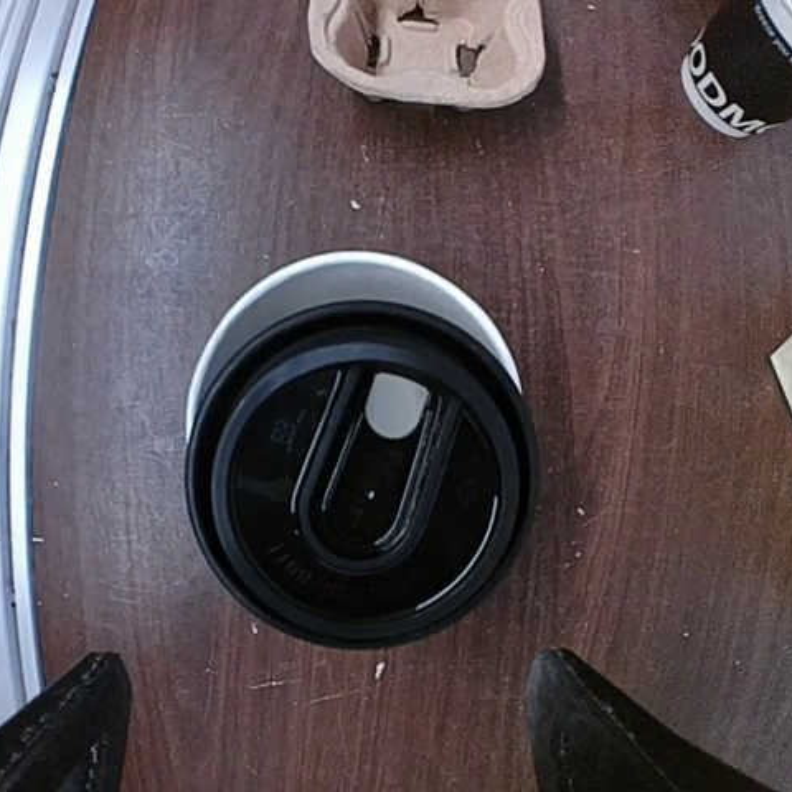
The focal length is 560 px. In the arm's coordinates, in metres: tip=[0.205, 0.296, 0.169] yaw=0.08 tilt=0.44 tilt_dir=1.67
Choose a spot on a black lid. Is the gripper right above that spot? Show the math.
Black lid: at (355, 537)
Going straight down, the gripper lands at: (329, 628)
Error right in the picture: about 0.007 m
Error up in the picture: about 0.023 m
Picture right, in the arm's axes = (cos(yaw), sin(yaw)) = (cos(0.08), sin(0.08)) = (0.997, 0.080)
Picture up, in the arm's axes = (-sin(yaw), cos(yaw)) = (-0.080, 0.997)
Move = error right * picture right + error up * picture up = 0.007 * (0.997, 0.080) + 0.023 * (-0.080, 0.997) = (0.005, 0.023) m
New position = tip + move = (0.205, 0.296) + (0.005, 0.023) = (0.210, 0.319) m
Distance to move = sqrt(0.005^2 + 0.023^2) = 0.024 m
Lined up (within 0.02 m)? 0.024 >= 0.02, so no
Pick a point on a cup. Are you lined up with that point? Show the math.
Cup: at (759, 66)
Going straight down, the gripper lands at: (329, 628)
Error right in the picture: about 0.211 m
Error up in the picture: about 0.208 m
Picture right, in the arm's axes = (cos(yaw), sin(yaw)) = (cos(0.08), sin(0.08)) = (0.997, 0.080)
Picture up, in the arm's axes = (-sin(yaw), cos(yaw)) = (-0.080, 0.997)
Move = error right * picture right + error up * picture up = 0.211 * (0.997, 0.080) + 0.208 * (-0.080, 0.997) = (0.194, 0.224) m
New position = tip + move = (0.205, 0.296) + (0.194, 0.224) = (0.399, 0.520) m
Distance to move = sqrt(0.194^2 + 0.224^2) = 0.296 m
Lined up (within 0.02 m)? 0.296 >= 0.02, so no
